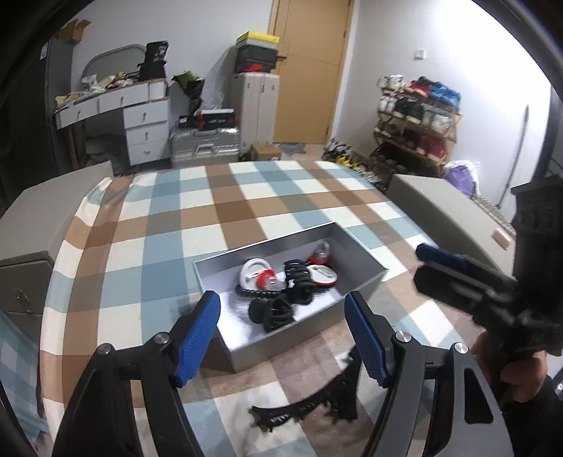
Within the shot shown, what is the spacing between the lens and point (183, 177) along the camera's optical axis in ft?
1.498

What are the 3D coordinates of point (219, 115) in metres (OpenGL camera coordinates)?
(-0.400, 0.796, -1.182)

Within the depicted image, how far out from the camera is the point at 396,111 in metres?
1.205

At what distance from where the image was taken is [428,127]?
1053 millimetres

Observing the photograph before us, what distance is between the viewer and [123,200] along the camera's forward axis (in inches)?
14.04

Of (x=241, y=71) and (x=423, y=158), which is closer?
(x=423, y=158)

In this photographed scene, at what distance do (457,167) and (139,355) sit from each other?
163.4 cm

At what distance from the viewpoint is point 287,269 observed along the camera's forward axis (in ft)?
0.760

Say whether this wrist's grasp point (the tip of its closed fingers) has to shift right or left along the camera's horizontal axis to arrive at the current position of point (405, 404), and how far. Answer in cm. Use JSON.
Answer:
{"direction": "right", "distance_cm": 3.6}

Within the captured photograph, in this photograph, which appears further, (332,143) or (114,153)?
(332,143)

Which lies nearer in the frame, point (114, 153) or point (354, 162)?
point (114, 153)

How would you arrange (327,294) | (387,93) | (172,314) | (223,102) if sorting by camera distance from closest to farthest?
1. (172,314)
2. (327,294)
3. (387,93)
4. (223,102)

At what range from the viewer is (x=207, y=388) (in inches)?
6.23

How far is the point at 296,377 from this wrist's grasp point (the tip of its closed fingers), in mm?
110

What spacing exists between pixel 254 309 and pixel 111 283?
202mm

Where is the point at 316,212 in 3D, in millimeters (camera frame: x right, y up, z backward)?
(65, 52, -404)

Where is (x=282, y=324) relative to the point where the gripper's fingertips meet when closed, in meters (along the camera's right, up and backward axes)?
(0.001, -0.038, -0.048)

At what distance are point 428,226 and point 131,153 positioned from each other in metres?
1.800

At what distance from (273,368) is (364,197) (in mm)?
428

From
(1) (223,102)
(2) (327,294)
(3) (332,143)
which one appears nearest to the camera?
(2) (327,294)

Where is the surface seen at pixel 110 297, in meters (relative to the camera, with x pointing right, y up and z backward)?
(-0.218, -0.072, -0.205)

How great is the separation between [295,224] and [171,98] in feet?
6.040

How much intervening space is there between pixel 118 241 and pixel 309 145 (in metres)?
2.362

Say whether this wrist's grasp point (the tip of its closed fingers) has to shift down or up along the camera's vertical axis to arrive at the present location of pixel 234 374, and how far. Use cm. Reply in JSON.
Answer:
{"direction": "down", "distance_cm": 9.3}

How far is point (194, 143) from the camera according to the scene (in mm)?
1219

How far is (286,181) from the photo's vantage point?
0.488m

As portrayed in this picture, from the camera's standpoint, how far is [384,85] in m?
1.239
